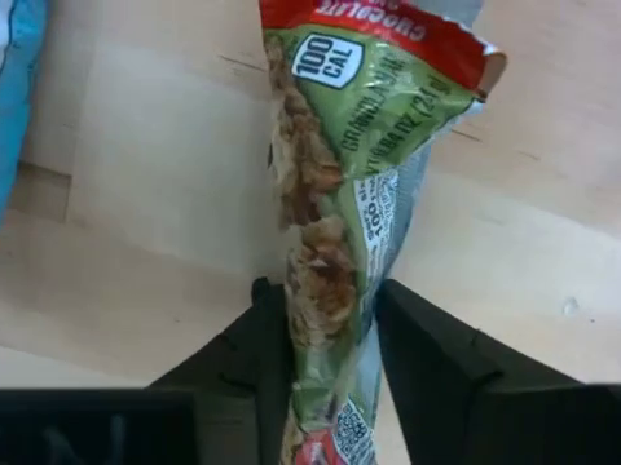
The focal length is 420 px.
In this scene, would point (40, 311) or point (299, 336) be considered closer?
point (299, 336)

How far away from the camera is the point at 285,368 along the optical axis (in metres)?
0.083

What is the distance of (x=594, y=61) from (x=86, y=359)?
5.60 inches

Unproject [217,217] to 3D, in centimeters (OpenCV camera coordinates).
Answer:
(-2.2, -0.3, 9.8)

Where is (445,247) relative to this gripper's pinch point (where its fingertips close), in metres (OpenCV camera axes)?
(0.024, -0.014, -0.006)

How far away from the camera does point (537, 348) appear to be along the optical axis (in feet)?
0.392

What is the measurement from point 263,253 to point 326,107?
0.045 m

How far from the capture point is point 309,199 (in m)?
0.074

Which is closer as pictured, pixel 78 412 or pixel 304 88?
pixel 78 412

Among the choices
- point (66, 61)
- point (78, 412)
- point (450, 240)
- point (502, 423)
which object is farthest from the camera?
point (450, 240)

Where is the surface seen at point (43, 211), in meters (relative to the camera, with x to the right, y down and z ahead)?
(-0.061, -0.005, 0.095)

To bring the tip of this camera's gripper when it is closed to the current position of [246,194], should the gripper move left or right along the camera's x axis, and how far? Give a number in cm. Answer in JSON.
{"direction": "left", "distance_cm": 2.3}

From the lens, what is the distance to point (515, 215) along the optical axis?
10.0cm

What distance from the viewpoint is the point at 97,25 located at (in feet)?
0.258

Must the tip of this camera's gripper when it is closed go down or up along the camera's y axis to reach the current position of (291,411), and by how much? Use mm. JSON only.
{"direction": "down", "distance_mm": 23}

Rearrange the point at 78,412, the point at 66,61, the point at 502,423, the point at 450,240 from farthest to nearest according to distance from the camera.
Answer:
the point at 450,240
the point at 66,61
the point at 502,423
the point at 78,412

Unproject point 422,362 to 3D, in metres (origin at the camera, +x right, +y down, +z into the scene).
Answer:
(0.021, 0.024, 0.078)

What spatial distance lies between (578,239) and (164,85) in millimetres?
102

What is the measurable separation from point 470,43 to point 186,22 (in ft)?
0.169

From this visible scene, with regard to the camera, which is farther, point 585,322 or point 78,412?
point 585,322

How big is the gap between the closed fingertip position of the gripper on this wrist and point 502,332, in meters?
0.046

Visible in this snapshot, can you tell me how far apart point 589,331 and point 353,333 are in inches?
2.94

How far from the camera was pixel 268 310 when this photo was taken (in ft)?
0.277

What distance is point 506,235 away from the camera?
0.103 m

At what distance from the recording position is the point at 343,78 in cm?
6.6

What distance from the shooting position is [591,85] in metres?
0.087
